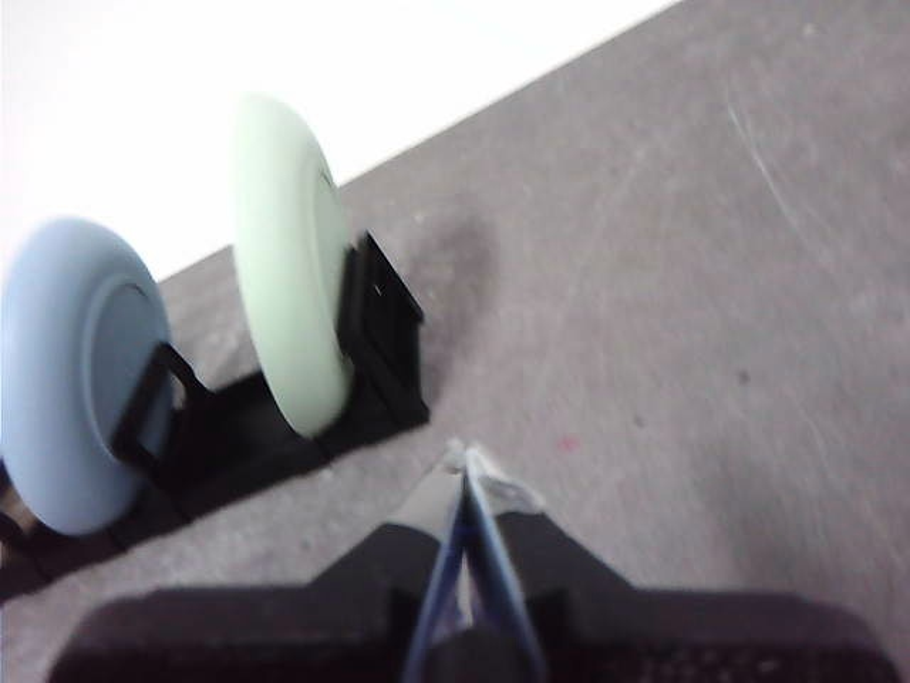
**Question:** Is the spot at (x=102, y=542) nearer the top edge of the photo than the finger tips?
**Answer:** no

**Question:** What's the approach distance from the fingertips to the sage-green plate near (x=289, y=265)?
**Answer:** 18.7 cm

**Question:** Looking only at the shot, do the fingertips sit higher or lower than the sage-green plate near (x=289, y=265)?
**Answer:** lower

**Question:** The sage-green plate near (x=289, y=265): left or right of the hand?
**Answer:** left

